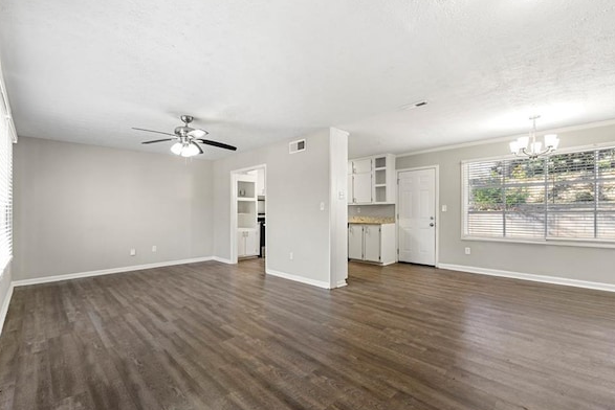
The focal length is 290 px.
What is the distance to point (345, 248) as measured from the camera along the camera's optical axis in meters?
4.81

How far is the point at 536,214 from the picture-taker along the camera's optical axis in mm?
4982

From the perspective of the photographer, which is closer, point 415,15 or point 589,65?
point 415,15

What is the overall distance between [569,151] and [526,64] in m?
3.02

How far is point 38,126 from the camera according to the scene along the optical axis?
421 centimetres

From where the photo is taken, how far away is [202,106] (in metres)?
3.52

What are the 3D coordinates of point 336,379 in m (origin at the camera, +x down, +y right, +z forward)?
(1.24, 0.21, 2.04)

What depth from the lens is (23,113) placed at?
3676mm

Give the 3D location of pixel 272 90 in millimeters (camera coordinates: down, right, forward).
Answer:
(-1215, -369, 3095)

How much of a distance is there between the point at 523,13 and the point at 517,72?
3.27 ft

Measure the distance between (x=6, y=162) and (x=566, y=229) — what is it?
7750 mm

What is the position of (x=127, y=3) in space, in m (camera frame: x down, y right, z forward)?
(-1.24, -1.11, 1.79)

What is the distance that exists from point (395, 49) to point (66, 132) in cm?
502

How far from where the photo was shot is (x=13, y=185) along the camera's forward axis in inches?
180

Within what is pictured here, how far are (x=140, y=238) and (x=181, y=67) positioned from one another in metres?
4.54

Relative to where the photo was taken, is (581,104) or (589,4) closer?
(589,4)

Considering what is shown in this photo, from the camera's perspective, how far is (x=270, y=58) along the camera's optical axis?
2.44 meters

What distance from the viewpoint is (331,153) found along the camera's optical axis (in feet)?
14.8

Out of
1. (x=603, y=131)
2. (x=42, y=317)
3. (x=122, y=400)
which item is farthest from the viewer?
(x=603, y=131)

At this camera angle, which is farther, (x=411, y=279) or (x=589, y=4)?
(x=411, y=279)

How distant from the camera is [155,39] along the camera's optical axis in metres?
2.15

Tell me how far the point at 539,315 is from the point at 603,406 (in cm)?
173

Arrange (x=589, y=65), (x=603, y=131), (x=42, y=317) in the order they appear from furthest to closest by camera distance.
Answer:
(x=603, y=131) > (x=42, y=317) > (x=589, y=65)
